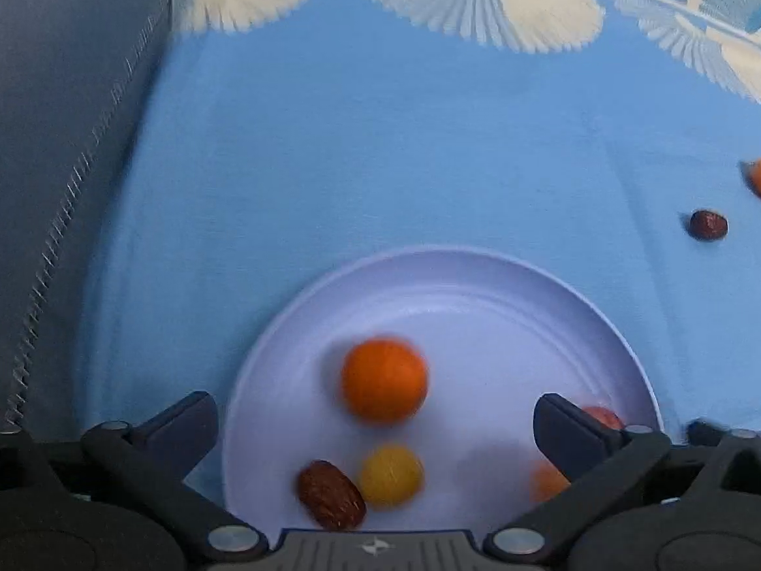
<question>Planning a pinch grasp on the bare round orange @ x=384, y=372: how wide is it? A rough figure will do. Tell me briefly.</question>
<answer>Best guess: 0.04 meters.</answer>
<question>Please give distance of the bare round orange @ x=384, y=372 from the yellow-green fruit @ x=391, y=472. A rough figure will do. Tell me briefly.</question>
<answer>It's about 0.04 meters.</answer>
